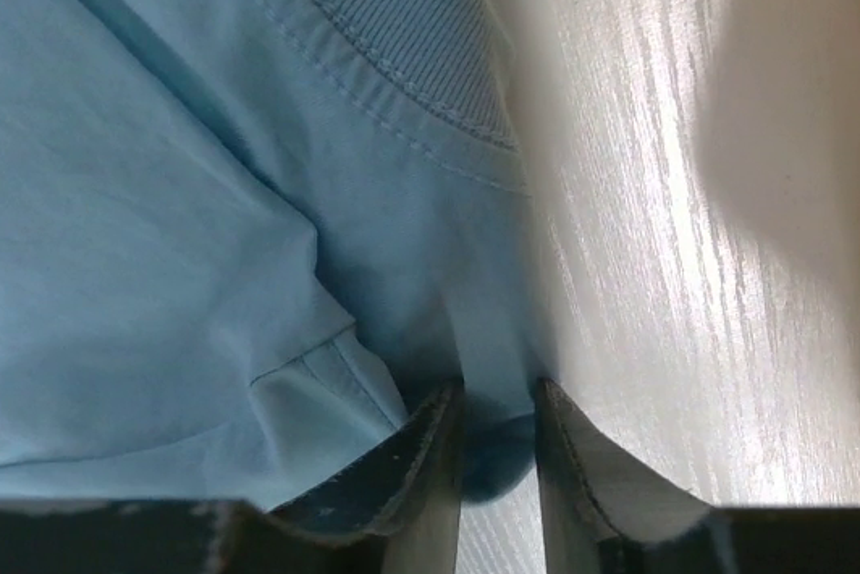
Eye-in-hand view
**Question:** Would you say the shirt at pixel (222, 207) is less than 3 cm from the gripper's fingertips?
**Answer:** No

